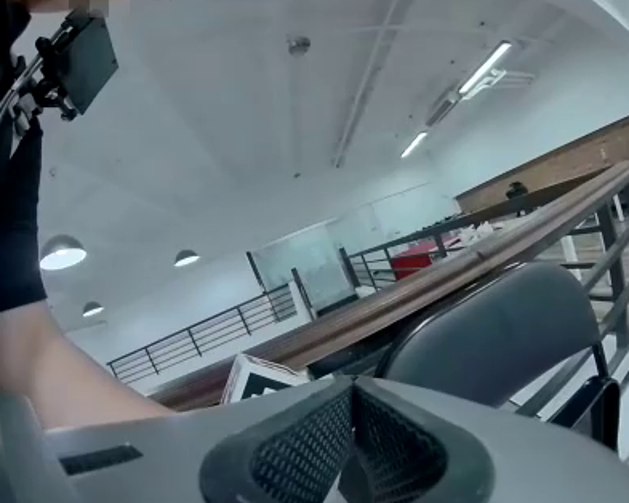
What's nearer the camera in this picture, the spot at (458, 144) or the spot at (492, 112)? Tell me briefly.
Answer:
That's the spot at (492, 112).
Give me the depth of the spot at (301, 253). Tell me briefly.
Answer:
Approximately 20.6 ft.
Determine whether the spot at (157, 164) is positioned at a distance of less than 20 ft from the camera. Write 1 for yes and 0 for no.
Answer:
1
Give me the range from the camera to the spot at (359, 85). Tell me briefly.
Answer:
10.8 ft or so.
